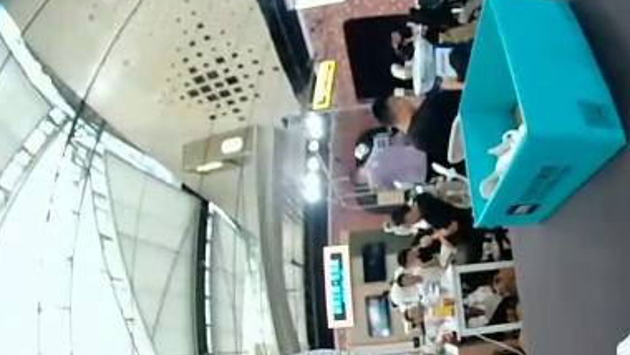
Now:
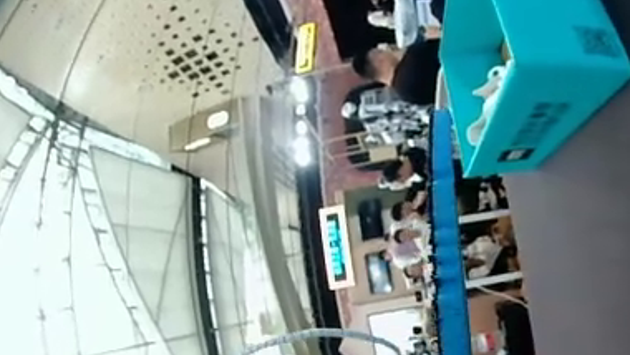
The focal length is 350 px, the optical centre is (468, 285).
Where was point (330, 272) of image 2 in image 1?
[330, 311]
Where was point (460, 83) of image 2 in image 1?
[477, 141]
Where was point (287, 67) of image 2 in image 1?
[305, 101]
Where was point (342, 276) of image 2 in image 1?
[341, 315]
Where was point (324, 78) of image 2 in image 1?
[339, 117]
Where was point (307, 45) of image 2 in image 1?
[326, 82]
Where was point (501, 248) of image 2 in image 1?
[501, 298]
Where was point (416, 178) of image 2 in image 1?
[423, 224]
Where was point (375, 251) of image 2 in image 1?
[376, 294]
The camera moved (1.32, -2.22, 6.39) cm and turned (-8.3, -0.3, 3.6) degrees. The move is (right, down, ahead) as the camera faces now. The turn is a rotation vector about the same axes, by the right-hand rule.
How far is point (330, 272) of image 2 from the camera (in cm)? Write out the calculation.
In image 1: (330, 311)
Lens distortion: too large to triangulate
Depth ≈ 650.1 cm
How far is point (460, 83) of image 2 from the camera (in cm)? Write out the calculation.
In image 1: (477, 141)
Lens distortion: too large to triangulate
Depth ≈ 63.1 cm
